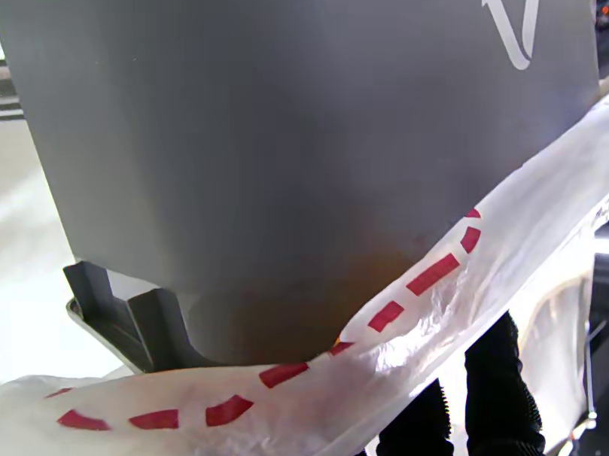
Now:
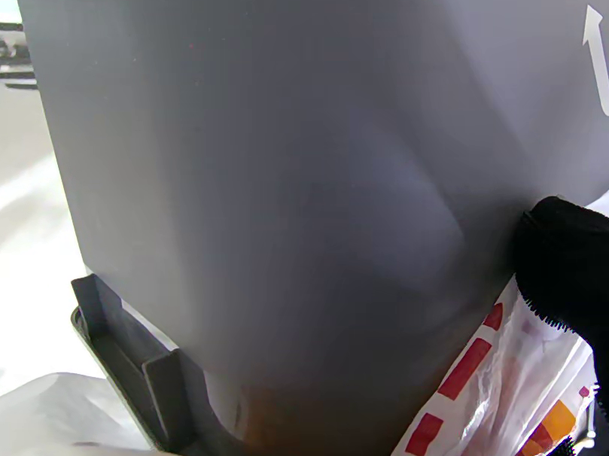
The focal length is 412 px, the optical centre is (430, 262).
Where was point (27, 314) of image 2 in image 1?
[17, 333]
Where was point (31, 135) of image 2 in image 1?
[6, 163]
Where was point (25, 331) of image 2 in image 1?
[17, 349]
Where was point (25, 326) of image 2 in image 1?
[16, 344]
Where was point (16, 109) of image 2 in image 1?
out of view
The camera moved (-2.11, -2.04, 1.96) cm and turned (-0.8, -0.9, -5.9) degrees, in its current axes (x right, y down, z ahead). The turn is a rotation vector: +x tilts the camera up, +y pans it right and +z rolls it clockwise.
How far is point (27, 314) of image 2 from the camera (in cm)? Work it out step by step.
Same point in image 1: (17, 333)
Lens distortion: too large to triangulate
Estimated depth ≈ 28.6 cm
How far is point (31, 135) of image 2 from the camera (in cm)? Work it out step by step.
Same point in image 1: (6, 163)
Lens distortion: too large to triangulate
Estimated depth ≈ 28.6 cm
